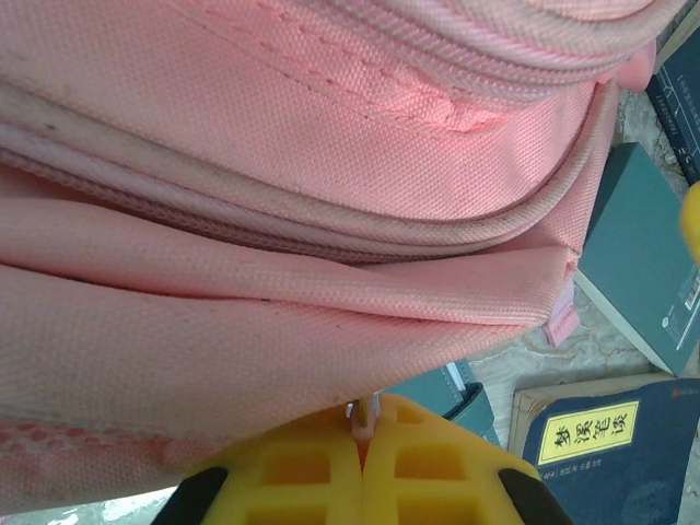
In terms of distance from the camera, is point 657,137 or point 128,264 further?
point 657,137

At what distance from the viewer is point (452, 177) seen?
8.9cm

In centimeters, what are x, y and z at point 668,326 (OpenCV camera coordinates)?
(21.9, 4.4, 29.6)

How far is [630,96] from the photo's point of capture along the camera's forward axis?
0.275 m

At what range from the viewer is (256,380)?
0.065 metres

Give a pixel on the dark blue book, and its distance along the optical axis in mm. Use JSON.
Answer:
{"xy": [629, 487], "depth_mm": 295}

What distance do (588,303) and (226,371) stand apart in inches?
10.63

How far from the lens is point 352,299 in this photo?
71 millimetres

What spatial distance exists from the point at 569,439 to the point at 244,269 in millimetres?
266

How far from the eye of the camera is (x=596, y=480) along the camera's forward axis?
0.912ft

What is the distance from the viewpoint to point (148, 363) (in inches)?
2.45

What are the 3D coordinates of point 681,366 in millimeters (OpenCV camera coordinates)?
(237, 75, 308)

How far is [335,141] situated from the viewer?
0.257 ft

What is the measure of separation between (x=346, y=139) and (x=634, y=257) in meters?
0.258

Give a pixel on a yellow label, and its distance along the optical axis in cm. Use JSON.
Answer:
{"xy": [588, 431], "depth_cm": 26.8}

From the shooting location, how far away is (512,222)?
98 millimetres

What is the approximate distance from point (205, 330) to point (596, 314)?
280 millimetres

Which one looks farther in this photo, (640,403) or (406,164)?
(640,403)

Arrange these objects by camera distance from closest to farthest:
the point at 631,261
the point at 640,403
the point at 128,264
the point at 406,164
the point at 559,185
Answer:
the point at 128,264, the point at 406,164, the point at 559,185, the point at 631,261, the point at 640,403

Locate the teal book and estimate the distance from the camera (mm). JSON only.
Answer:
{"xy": [634, 241], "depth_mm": 262}
